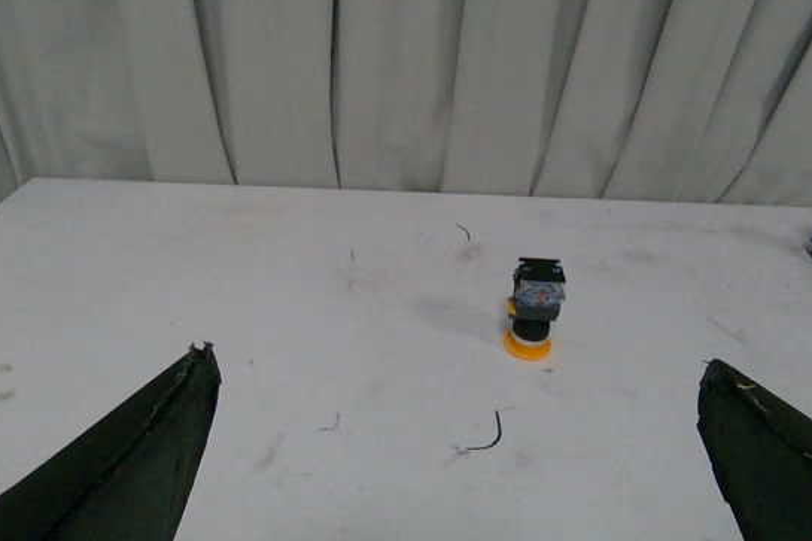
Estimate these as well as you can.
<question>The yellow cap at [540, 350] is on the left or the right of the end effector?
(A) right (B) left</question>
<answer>A</answer>
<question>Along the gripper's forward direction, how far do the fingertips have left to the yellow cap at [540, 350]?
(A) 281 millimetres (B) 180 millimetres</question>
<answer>A</answer>
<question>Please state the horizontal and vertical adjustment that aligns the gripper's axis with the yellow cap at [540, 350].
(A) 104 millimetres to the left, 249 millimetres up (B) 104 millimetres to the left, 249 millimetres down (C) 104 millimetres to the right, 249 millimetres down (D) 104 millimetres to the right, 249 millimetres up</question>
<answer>C</answer>
